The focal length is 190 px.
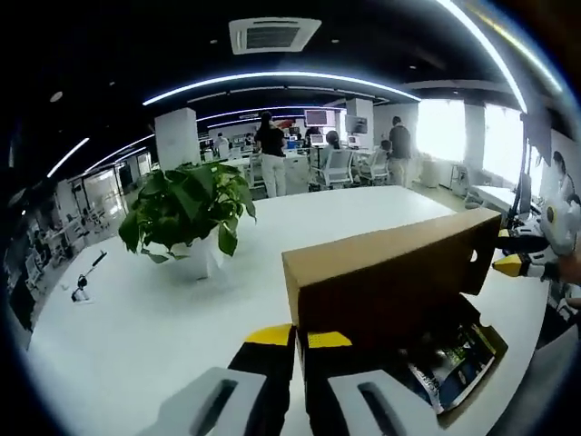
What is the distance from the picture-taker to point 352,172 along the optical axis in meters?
3.19

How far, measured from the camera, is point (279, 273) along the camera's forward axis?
46.7cm

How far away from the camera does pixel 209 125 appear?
4.90 meters

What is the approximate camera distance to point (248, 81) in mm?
3165

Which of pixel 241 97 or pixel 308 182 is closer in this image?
pixel 308 182

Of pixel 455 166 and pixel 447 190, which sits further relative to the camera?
pixel 447 190

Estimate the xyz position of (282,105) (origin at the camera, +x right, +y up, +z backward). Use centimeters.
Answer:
(-55.7, 423.8, -518.0)

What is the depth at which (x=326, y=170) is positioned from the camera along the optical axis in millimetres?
2525

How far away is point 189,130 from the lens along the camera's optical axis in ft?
12.70

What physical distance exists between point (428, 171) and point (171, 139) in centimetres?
640.8

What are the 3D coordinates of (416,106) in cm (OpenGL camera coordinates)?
(311.3, 346.1, -353.8)

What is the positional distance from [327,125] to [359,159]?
2.846ft

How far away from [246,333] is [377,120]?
21.421 ft

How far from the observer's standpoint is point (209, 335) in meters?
0.31

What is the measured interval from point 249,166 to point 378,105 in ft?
16.29

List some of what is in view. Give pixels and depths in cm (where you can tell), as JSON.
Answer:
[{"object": "worktop", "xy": [135, 319]}, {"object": "potted plant", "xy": [187, 213], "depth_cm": 29.5}]

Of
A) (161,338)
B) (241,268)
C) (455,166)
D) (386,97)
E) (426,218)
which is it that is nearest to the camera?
(161,338)

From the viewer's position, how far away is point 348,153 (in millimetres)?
2478
